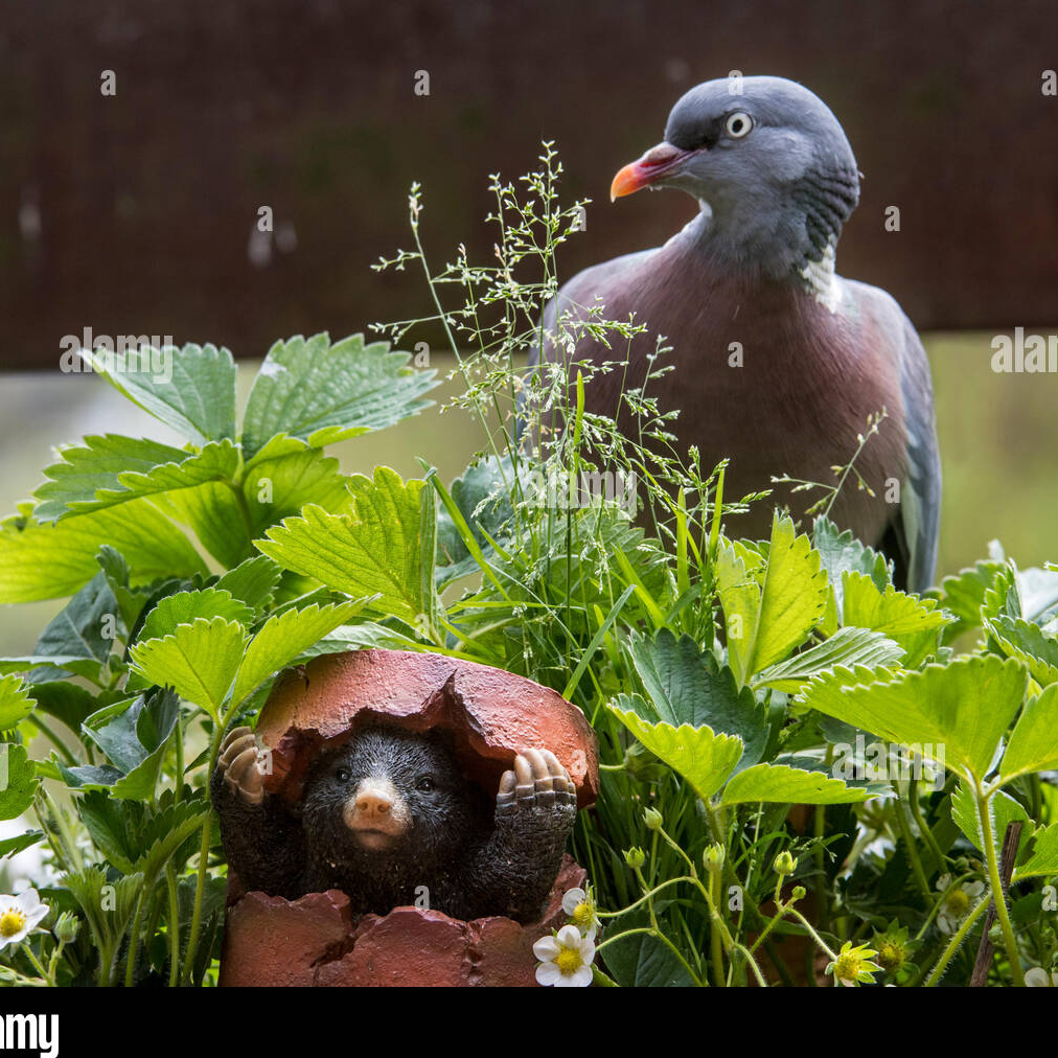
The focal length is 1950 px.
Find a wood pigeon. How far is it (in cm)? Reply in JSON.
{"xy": [771, 318], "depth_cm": 66.7}
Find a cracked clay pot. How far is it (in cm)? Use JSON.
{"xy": [481, 758], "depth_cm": 48.3}
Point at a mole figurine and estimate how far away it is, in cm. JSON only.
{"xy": [397, 826], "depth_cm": 46.5}
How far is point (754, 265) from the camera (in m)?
0.667
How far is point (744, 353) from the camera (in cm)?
66.3
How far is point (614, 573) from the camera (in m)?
0.508
